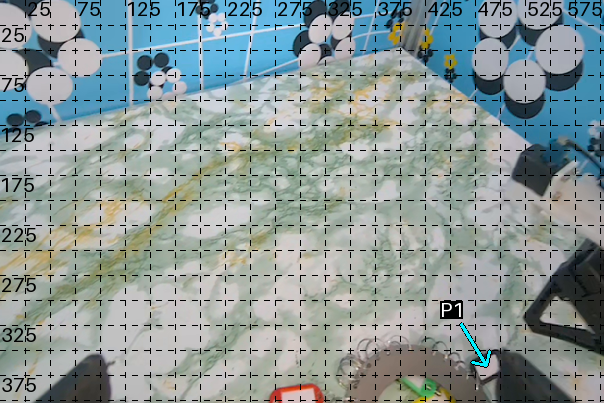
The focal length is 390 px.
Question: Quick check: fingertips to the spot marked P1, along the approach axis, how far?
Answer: 20.0 cm.

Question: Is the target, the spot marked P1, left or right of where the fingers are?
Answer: Right.

